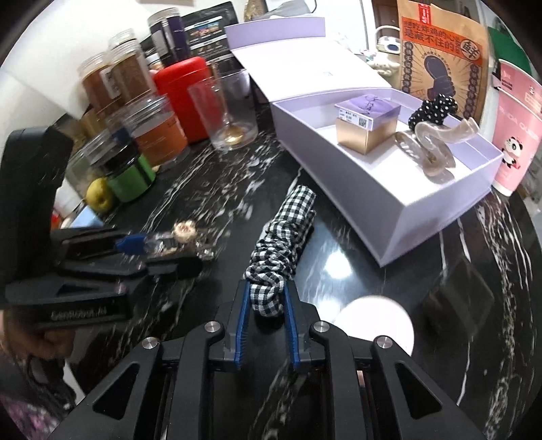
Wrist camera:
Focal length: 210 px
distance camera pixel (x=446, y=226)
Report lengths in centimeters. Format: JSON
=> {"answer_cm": 13.9}
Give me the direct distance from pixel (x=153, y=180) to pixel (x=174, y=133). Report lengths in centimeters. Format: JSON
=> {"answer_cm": 7.9}
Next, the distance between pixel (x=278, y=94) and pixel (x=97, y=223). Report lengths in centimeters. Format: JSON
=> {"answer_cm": 30.3}
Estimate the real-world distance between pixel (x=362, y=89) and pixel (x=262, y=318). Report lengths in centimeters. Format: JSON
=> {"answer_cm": 33.2}
